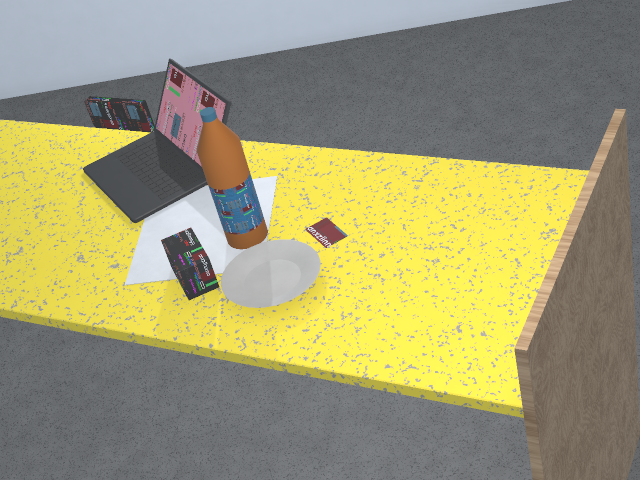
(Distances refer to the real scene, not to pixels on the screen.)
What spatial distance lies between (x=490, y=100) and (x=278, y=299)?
82.81 inches

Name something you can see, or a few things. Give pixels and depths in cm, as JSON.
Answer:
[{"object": "plate", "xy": [270, 273], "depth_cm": 216.7}, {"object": "box", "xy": [190, 263], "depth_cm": 212.7}]

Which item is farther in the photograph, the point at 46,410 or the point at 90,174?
the point at 46,410

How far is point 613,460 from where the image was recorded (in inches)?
94.71

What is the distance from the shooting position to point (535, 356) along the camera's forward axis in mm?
1715

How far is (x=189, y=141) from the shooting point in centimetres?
253.9

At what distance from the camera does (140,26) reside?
179.31 inches

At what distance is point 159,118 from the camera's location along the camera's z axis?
265.7 centimetres

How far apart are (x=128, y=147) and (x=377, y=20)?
2098 mm

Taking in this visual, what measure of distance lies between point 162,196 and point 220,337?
1.664 ft

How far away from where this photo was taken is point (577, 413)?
203.0cm

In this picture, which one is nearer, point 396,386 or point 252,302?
point 396,386

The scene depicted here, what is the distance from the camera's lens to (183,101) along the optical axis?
2.56 m

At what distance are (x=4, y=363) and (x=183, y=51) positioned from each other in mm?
1748

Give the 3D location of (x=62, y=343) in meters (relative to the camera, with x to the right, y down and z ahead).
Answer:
(-0.806, 0.324, 3.416)

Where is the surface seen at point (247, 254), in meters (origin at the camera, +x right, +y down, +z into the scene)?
(-0.147, 0.029, 2.209)

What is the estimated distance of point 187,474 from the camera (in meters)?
2.89

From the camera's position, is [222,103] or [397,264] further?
[222,103]
